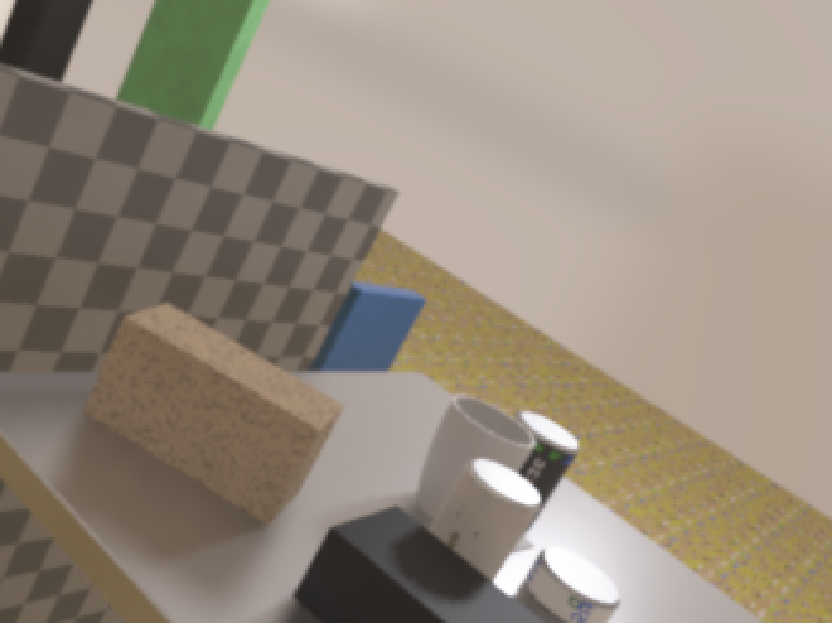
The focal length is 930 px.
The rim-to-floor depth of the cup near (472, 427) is 10 cm.
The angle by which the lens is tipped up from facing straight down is 78°.
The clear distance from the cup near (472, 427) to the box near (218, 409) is 14 cm.
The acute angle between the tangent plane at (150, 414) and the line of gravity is 0°.
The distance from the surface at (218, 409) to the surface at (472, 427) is 26 cm.
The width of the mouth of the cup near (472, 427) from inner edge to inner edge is 8 cm.
